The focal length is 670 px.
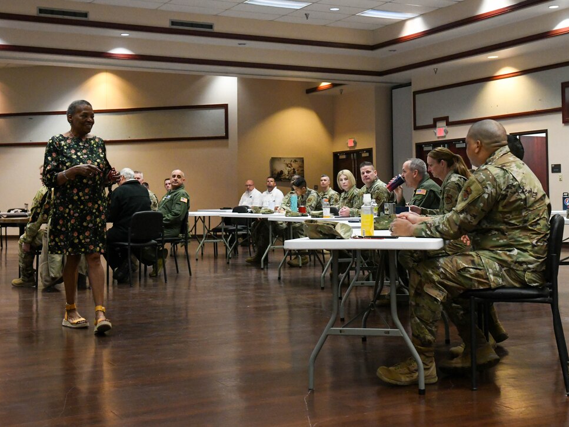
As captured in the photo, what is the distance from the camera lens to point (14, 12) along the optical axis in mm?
9746

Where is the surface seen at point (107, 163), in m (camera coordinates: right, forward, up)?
(-1.19, 4.47, 0.34)

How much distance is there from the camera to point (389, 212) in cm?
382

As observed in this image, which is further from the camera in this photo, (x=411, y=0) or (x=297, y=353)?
(x=411, y=0)

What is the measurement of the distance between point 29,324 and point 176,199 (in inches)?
134

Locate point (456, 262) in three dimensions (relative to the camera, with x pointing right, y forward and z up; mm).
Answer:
(787, 3075, -224)

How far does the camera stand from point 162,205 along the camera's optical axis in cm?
830

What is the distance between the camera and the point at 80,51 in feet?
35.3

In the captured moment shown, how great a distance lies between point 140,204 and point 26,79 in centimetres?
920

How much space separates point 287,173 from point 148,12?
215 inches

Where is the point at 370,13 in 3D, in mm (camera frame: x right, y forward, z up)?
(1441, 11245, 3348)

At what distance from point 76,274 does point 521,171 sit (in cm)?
301

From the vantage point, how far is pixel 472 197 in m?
3.06

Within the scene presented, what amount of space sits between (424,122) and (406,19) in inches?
92.1

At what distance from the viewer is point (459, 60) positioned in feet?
38.8

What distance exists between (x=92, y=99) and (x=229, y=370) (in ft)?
39.4

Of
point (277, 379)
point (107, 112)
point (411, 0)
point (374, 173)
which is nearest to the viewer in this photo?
point (277, 379)

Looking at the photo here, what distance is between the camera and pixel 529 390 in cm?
307

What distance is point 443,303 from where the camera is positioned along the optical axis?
125 inches

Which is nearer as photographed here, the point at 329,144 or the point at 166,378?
the point at 166,378

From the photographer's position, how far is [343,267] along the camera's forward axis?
707 centimetres

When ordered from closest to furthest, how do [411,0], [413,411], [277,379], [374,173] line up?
1. [413,411]
2. [277,379]
3. [374,173]
4. [411,0]

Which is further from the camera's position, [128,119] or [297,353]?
[128,119]
